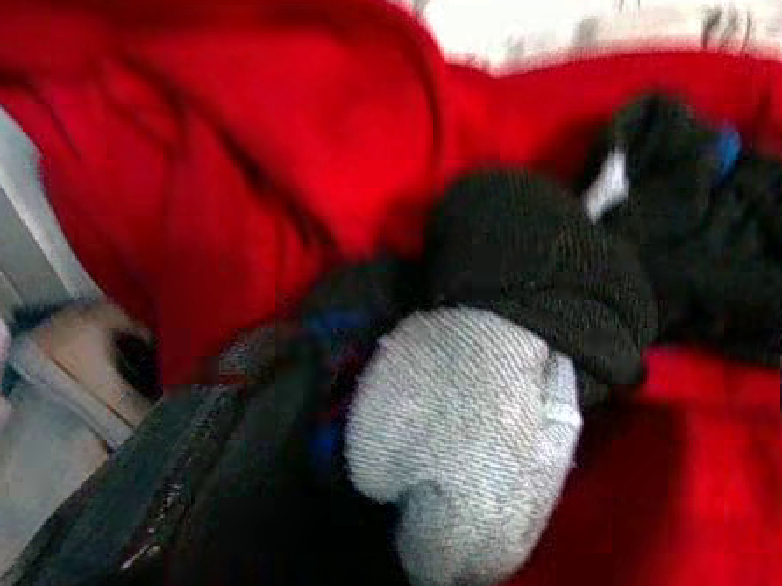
| the grey-and-black sock span across (metres) | 0.028 |
| the red garment or the grey-and-black sock farther away | red garment |
